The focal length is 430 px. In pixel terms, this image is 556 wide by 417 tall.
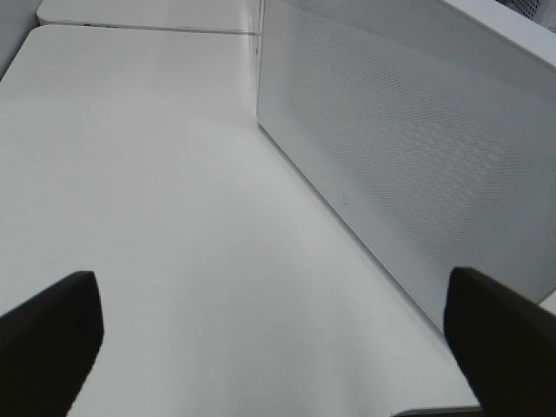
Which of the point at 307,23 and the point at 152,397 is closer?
the point at 152,397

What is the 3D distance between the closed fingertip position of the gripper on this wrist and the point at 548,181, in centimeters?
20.1

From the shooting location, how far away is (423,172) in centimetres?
32.5

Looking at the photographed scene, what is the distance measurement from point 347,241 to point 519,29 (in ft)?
0.809

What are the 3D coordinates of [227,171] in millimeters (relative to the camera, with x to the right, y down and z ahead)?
(-56, -21, 486)

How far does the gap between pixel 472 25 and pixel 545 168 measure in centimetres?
9.1

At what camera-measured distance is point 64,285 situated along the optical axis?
0.344ft

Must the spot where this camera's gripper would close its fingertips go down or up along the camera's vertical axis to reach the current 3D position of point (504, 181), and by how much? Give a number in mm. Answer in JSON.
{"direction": "up", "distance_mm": 37}

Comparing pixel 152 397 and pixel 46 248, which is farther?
pixel 46 248

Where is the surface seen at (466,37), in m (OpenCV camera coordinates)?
(0.113, -0.090, 0.256)

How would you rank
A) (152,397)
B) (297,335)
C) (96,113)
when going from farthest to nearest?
(96,113) → (297,335) → (152,397)

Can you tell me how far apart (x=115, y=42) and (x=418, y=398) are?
0.601 meters

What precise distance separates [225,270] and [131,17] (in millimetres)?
487

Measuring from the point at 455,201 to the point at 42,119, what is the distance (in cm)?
47.4

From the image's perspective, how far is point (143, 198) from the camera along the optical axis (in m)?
0.455

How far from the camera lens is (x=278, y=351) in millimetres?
358

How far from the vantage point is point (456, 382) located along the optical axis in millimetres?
351

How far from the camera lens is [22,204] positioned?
0.440 metres

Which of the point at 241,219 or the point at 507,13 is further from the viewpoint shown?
the point at 241,219

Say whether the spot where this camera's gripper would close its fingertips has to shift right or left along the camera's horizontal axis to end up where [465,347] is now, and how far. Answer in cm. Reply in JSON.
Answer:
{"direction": "right", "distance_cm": 4.9}

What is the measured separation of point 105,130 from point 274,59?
225mm

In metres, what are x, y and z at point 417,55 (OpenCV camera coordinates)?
(0.095, -0.091, 0.291)

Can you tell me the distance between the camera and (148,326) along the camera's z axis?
365 millimetres

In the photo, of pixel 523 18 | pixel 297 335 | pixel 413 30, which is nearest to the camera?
pixel 523 18

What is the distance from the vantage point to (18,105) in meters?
0.538

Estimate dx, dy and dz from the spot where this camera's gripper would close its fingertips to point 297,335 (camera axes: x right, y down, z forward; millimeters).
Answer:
(18, 93, 247)

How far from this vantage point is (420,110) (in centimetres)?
30.6
